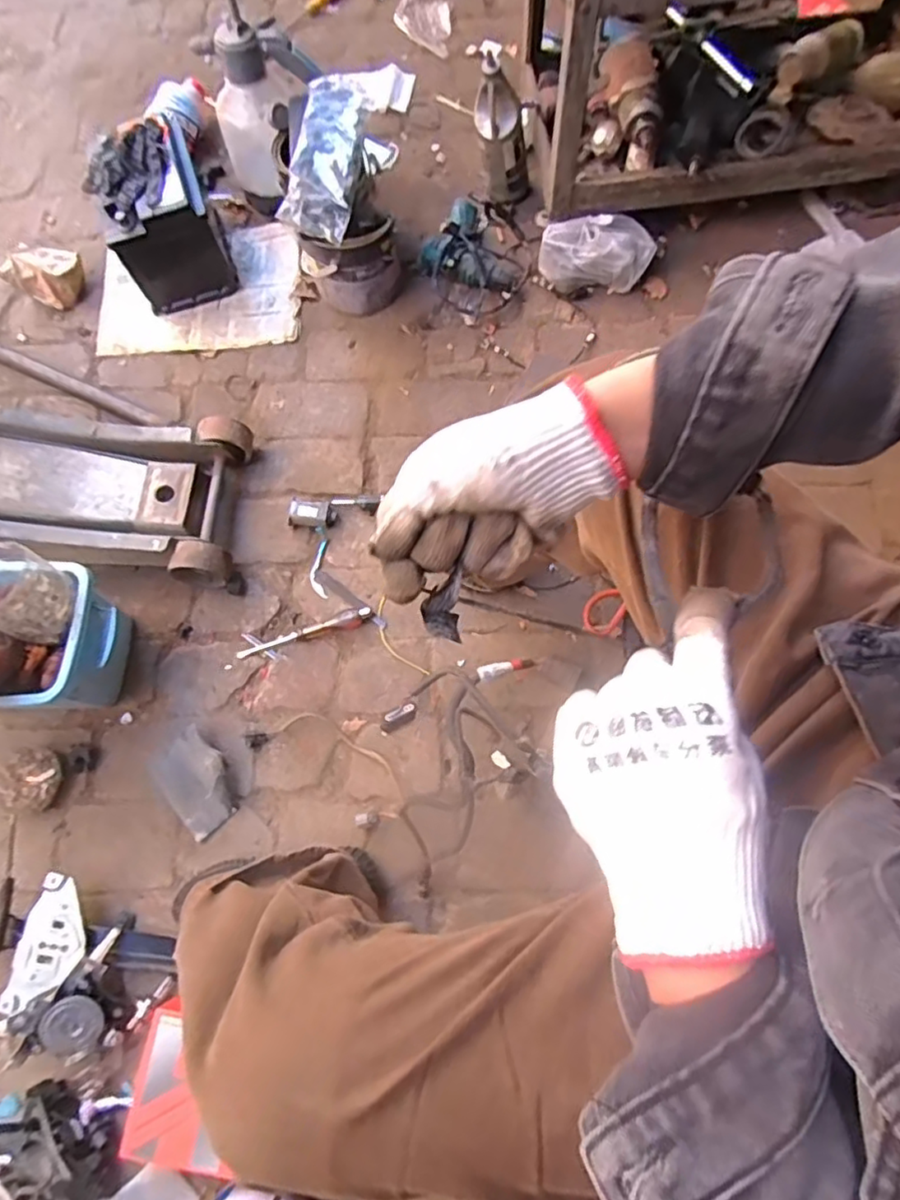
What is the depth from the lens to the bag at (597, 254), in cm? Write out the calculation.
Opposite edges: (538, 253), (657, 251)
True size parallel to the image plane ~ 21.0 cm
Size in the image = sqrt((657 - 538)**2 + (253 - 251)**2) = 119 px
Focal length ~ 630 px
Distance from the camera = focal length * true size / size in the image = 630 * 21.0 / 119 = 111.2 cm
